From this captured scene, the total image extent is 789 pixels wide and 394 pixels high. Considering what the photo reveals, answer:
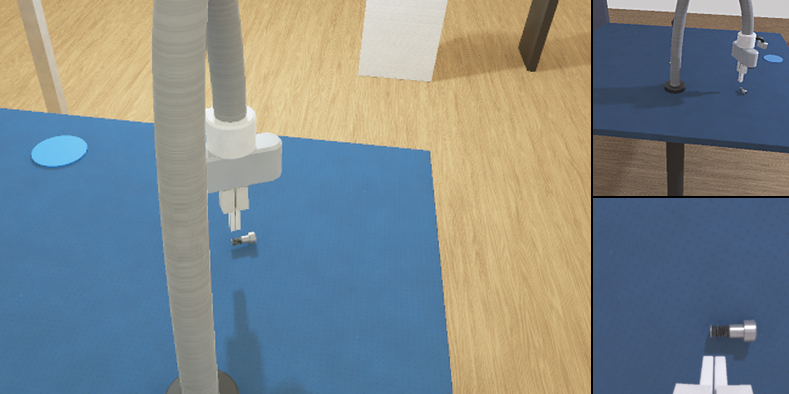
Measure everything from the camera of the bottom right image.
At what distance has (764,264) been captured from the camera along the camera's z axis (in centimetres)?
17.3

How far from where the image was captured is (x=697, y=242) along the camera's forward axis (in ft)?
0.579

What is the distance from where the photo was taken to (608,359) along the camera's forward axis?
0.687 feet

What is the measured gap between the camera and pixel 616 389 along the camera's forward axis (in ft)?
0.710

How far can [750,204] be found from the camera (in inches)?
6.50

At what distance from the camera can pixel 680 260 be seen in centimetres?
18.1

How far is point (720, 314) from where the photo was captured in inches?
7.32

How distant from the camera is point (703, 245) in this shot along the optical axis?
0.579 ft

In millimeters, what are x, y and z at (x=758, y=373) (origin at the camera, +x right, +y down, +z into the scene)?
(64, 76, 193)

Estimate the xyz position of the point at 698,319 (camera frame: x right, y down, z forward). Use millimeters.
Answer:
(6, 21, 189)

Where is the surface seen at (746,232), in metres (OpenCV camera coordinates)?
(0.046, -0.053, 0.170)

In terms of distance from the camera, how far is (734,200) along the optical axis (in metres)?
0.166
